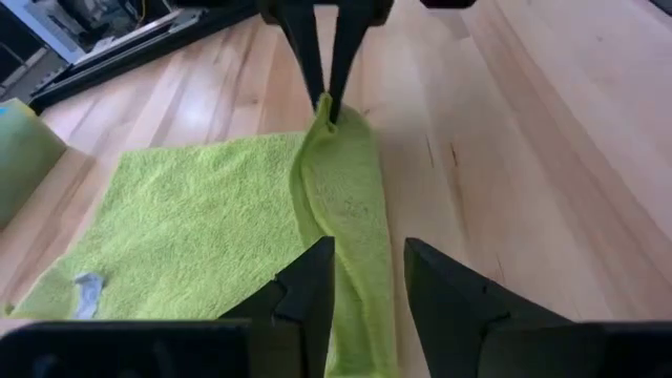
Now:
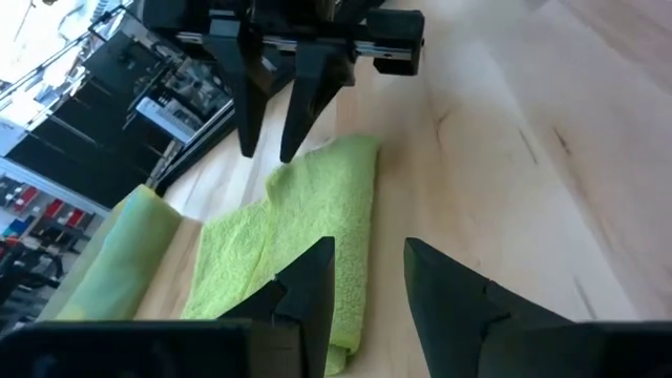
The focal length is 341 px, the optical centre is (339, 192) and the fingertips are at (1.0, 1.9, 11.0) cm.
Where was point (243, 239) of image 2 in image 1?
[163, 183]
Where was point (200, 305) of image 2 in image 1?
[100, 237]
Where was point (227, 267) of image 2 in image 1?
[139, 207]
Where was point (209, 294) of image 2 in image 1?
[113, 229]
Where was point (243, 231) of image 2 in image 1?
[166, 174]
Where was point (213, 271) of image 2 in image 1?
[124, 205]
